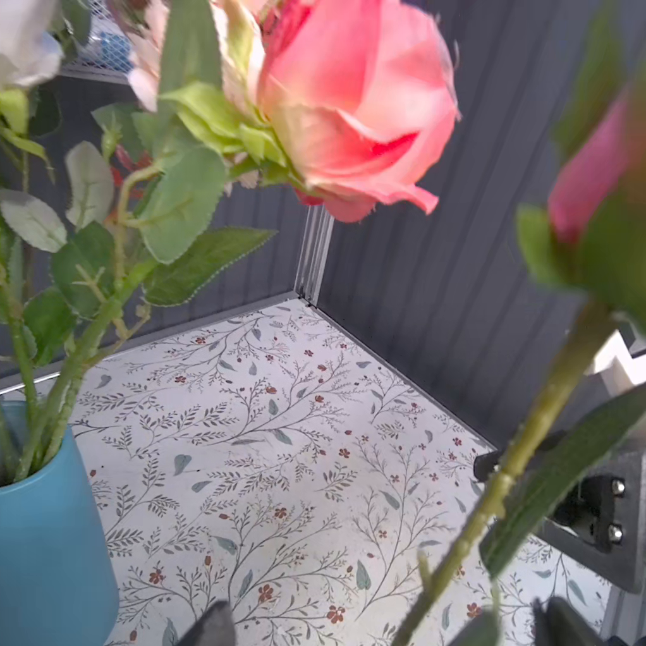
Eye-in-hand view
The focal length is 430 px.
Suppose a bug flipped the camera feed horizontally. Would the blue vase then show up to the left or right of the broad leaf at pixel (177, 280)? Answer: Right.
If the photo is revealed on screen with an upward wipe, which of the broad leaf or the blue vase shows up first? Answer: The blue vase.
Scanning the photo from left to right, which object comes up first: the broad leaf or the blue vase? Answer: The blue vase.
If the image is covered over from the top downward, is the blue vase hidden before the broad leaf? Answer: No.
